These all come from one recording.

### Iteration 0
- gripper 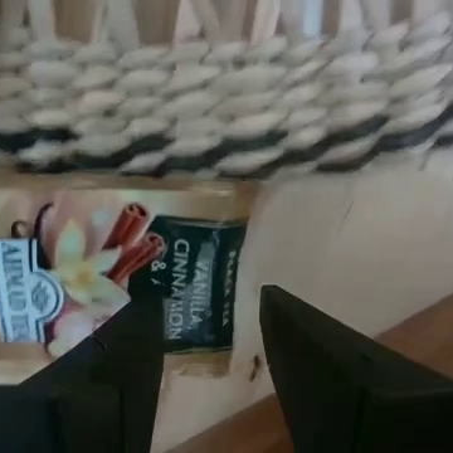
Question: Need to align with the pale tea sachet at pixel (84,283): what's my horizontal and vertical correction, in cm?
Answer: 3.3 cm left / 0.6 cm up


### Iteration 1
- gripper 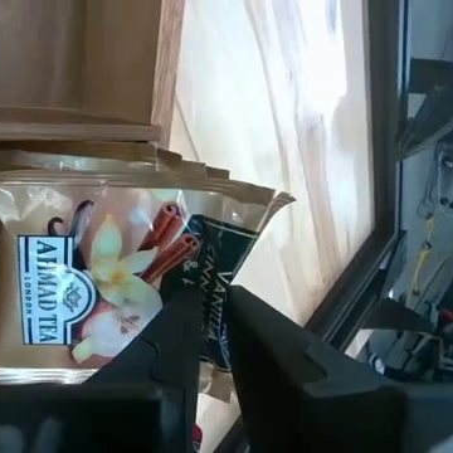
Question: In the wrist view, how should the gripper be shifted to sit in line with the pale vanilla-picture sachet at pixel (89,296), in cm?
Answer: 3.0 cm left / 0.7 cm up


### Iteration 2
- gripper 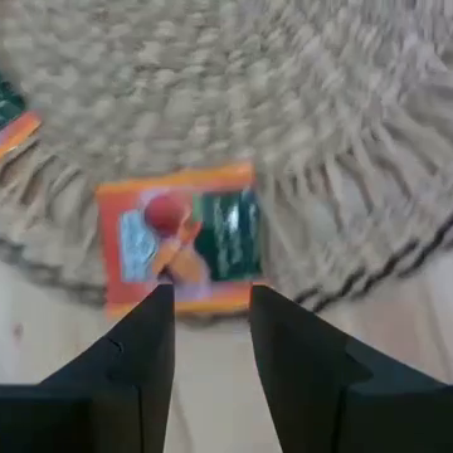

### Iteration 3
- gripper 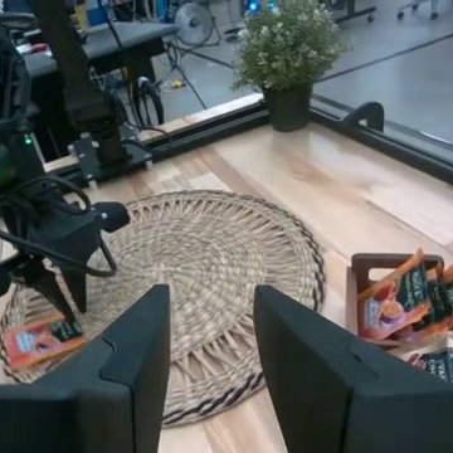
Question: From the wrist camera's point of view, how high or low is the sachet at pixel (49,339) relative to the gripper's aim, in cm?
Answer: 20.4 cm down


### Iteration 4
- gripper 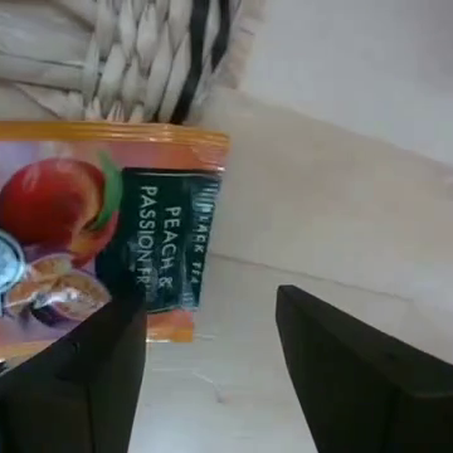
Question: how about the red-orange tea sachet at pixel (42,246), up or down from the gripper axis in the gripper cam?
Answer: up


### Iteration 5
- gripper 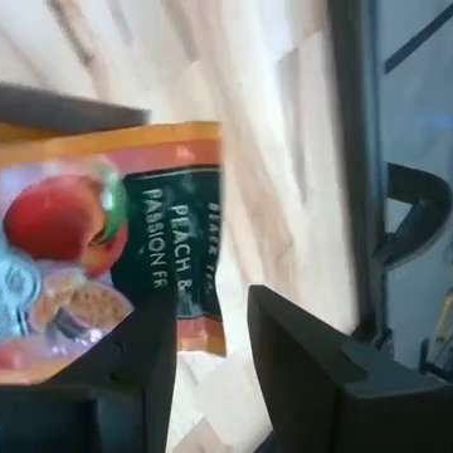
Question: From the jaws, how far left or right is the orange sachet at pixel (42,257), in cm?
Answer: 4.2 cm left

